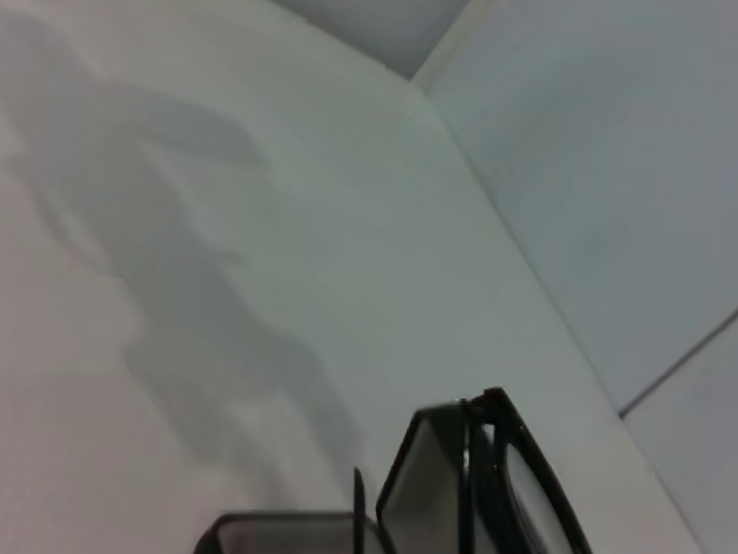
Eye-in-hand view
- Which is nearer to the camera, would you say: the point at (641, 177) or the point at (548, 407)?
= point at (548, 407)
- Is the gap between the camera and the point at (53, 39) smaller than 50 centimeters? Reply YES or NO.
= YES
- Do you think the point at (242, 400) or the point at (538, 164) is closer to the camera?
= point at (242, 400)
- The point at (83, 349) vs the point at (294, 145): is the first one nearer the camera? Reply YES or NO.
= YES
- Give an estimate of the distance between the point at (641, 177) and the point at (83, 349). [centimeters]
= 36.8
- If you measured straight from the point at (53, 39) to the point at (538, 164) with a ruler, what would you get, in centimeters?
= 32.4
